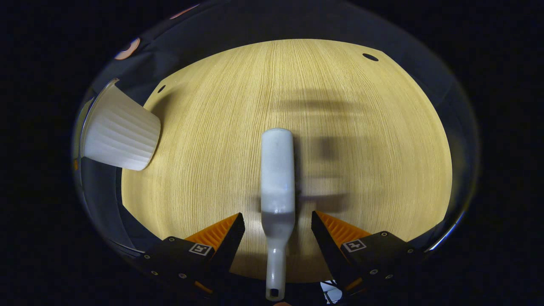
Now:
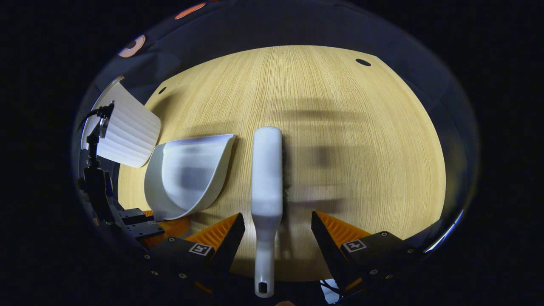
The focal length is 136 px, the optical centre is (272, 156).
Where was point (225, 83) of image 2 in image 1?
[227, 79]
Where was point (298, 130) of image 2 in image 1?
[309, 129]
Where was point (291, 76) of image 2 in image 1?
[298, 70]
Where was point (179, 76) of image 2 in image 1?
[178, 73]
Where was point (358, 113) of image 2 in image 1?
[370, 111]
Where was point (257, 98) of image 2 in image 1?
[263, 94]
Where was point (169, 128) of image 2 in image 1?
[169, 128]
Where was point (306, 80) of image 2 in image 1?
[314, 74]
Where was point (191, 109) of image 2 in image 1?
[191, 107]
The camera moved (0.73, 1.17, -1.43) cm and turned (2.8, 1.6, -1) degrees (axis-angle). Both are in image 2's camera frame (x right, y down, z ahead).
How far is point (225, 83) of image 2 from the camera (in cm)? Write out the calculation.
In image 1: (227, 79)
Lens distortion: too large to triangulate
Depth by eye ≈ 26.0 cm
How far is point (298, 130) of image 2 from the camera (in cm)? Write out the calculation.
In image 1: (309, 129)
Lens distortion: small
Corrected for the turn = (309, 129) rotated by (-2.8, -1.6, 1) degrees = (305, 137)
Disparity in x = 305 - 298 = 7 px, too small to triangulate
Depth by eye ≈ 18.9 cm
